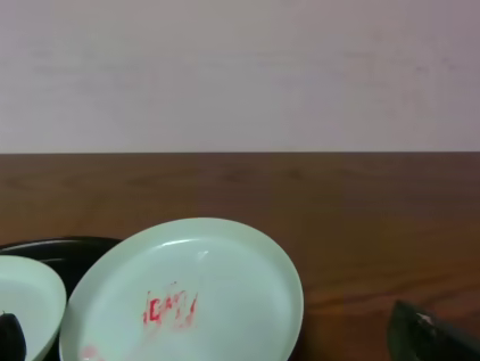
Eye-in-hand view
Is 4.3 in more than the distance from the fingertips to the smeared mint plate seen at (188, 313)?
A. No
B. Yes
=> A
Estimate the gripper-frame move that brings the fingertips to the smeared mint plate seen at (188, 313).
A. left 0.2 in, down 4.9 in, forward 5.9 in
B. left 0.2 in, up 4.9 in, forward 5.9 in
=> A
